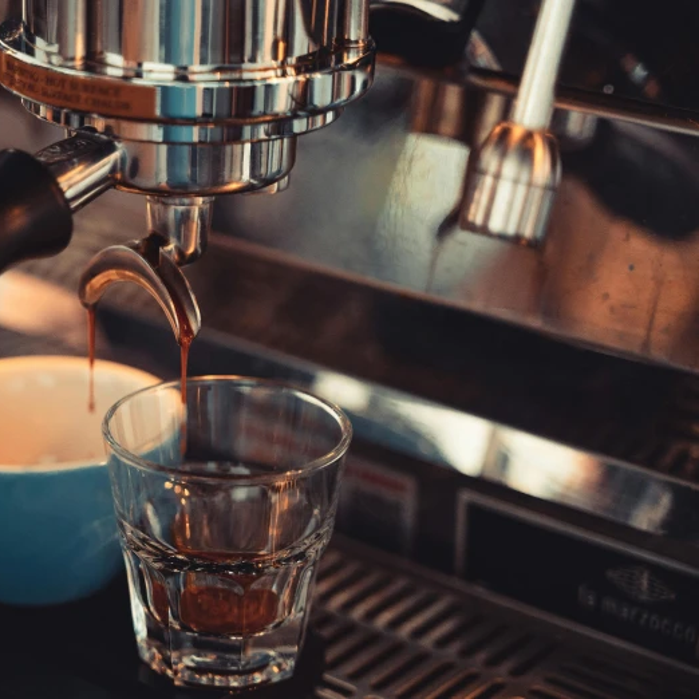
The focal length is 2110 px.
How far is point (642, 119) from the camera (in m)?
0.61
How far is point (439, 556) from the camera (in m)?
0.70
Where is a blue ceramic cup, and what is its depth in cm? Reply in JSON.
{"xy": [6, 474], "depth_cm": 63.2}
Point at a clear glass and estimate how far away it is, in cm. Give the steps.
Location: (224, 521)
Edge pixels: (216, 684), (232, 376)
Apparent size = sqrt((232 - 216)**2 + (684 - 376)**2) = 308 px
Actual size ~ 9.1 cm
Depth = focal length * actual size / apparent size = 2110 * 9.1 / 308 = 62.3 cm
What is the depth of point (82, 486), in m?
0.64
